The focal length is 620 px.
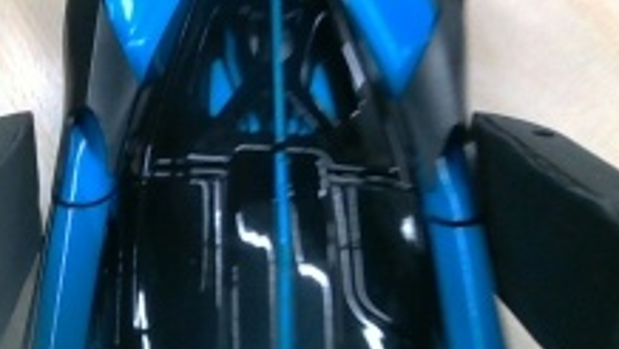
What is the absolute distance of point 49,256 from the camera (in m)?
0.070

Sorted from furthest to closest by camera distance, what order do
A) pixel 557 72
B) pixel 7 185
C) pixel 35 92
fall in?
1. pixel 557 72
2. pixel 35 92
3. pixel 7 185

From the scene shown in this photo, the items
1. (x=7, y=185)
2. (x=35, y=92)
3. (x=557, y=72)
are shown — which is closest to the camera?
(x=7, y=185)

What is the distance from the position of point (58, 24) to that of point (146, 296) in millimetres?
72

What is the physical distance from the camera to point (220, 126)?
0.079 meters

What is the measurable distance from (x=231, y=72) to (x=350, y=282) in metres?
0.031

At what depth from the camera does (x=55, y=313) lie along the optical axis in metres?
0.068

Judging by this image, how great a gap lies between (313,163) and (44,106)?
61mm

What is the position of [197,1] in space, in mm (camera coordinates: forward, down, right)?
(82, -24, -15)

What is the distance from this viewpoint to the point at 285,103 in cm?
8.1

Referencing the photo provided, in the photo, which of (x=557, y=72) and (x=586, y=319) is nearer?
(x=586, y=319)

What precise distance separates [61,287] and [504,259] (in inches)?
2.15

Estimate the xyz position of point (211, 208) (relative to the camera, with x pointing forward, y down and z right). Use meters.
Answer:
(0.075, 0.004, -0.012)

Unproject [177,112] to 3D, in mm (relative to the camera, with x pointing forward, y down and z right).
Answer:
(79, -8, -17)

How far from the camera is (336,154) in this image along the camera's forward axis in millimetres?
80

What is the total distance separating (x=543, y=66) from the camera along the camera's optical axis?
0.137 metres

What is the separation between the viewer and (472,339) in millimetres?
77

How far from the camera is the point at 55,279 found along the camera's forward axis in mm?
69

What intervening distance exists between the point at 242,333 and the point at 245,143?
0.023 metres

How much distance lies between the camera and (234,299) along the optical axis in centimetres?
7.3

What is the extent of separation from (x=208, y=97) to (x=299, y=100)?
0.012m

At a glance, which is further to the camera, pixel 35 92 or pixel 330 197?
pixel 35 92

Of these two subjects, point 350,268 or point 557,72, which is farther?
point 557,72
